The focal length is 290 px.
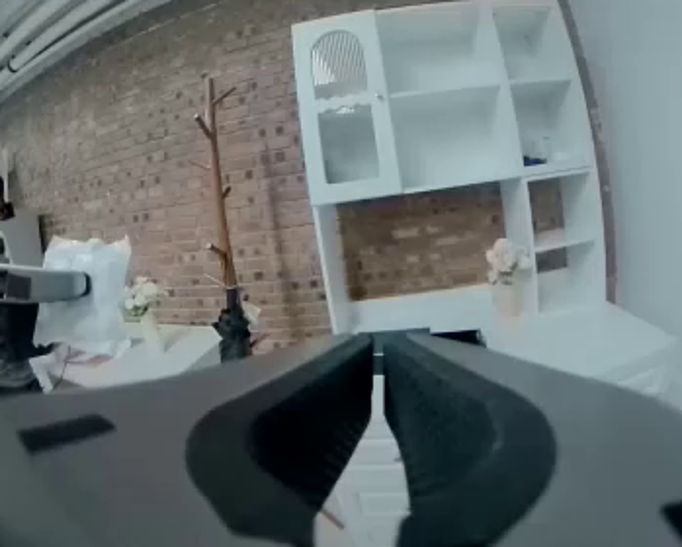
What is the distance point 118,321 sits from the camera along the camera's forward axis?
0.27 meters

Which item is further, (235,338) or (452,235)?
(452,235)

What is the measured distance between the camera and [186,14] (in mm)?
1121

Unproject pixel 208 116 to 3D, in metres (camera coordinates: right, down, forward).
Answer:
(-0.452, -0.488, 0.840)

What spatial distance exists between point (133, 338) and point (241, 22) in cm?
165.5

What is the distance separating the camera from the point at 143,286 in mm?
1124

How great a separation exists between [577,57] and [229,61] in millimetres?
1707

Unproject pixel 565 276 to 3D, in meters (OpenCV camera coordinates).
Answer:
(0.939, 0.062, 1.069)

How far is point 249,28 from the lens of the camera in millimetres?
1094

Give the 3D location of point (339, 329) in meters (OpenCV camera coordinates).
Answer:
(-0.008, 0.200, 1.091)

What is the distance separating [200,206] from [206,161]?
0.726 ft

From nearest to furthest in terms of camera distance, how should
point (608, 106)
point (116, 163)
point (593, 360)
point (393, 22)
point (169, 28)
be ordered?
point (593, 360) → point (393, 22) → point (608, 106) → point (169, 28) → point (116, 163)

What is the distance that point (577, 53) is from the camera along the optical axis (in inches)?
33.48

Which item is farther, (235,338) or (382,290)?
(382,290)

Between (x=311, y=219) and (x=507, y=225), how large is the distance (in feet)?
2.70

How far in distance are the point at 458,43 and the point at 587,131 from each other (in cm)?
63.0

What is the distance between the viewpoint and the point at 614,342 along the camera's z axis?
2.225 ft

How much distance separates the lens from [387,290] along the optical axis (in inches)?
51.99

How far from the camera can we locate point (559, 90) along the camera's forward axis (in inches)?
30.08

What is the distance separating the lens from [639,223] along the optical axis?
34.84 inches

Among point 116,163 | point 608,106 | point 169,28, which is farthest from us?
point 116,163

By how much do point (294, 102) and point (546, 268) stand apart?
135.7 cm

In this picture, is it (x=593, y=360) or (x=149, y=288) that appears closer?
(x=593, y=360)
